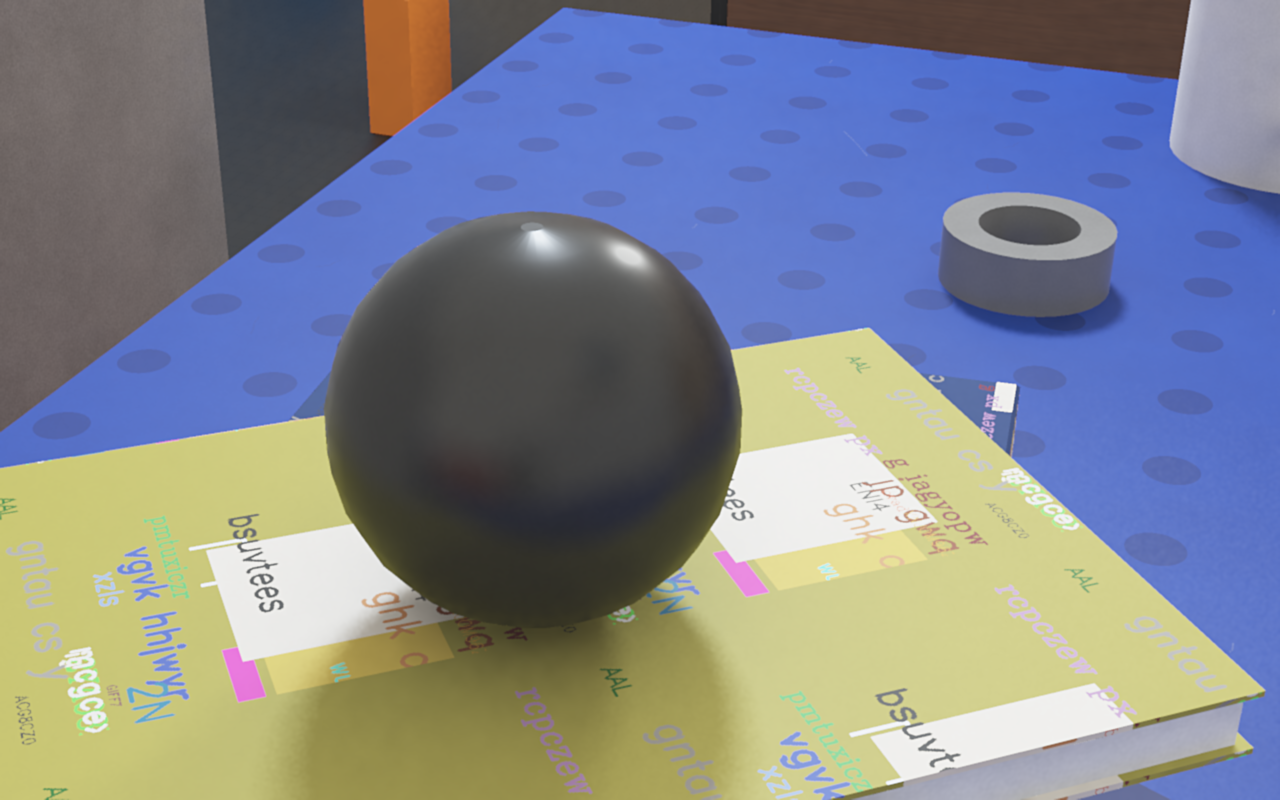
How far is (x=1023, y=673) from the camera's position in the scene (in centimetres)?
25.9

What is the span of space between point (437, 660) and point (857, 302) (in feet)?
1.155

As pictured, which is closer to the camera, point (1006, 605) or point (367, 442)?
point (367, 442)

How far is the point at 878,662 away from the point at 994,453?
0.063 meters

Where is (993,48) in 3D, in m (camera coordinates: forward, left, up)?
(1.119, -0.207, 0.206)

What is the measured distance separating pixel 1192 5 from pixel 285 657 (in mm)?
528

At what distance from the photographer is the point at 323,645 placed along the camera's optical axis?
10.32 inches

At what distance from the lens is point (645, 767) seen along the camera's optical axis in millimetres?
240

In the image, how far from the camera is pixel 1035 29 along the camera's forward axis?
1.106 meters

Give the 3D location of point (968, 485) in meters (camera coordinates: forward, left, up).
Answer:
(0.303, -0.052, -0.014)

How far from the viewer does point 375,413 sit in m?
0.239

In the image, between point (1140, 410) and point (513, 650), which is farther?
point (1140, 410)

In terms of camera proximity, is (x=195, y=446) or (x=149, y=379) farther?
(x=149, y=379)

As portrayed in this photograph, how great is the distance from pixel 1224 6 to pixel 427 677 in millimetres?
503

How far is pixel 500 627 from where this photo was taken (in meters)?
0.266

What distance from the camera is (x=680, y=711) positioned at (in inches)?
9.85

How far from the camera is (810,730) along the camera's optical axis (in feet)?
0.811
